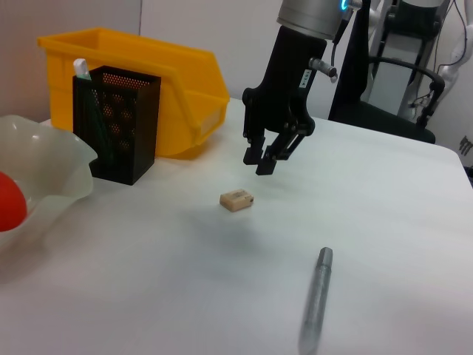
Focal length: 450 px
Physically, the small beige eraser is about 3.4cm in length.
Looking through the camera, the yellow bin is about 65.0cm away.
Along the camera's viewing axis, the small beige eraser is 48.5cm out.
